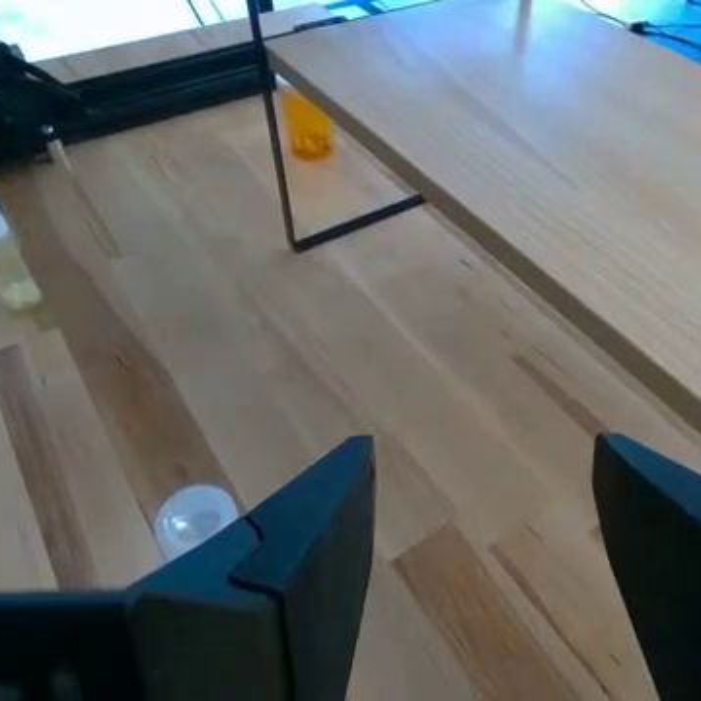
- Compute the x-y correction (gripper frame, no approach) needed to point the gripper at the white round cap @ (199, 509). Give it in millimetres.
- left 105 millimetres, then down 91 millimetres
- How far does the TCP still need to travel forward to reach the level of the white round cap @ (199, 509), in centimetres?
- 11.8 centimetres
